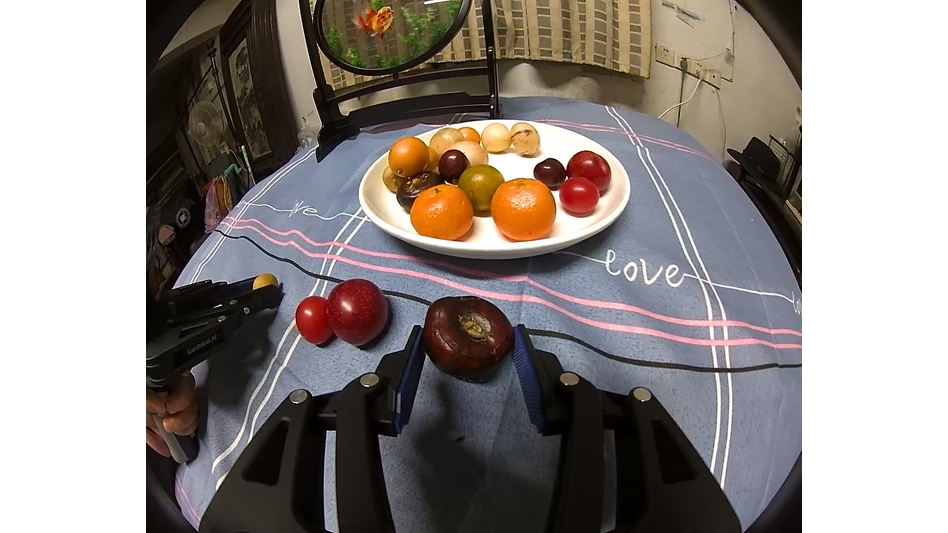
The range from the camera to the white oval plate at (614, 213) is 5.9 inches.
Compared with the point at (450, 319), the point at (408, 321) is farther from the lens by 1.7 inches.
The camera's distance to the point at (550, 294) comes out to 5.9 inches.
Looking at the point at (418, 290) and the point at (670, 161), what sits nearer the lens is the point at (418, 290).
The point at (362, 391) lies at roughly 2.7 inches from the camera.
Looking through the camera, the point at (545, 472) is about 3.4 inches away.
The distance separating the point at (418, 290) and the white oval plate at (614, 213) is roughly 5.7 inches.
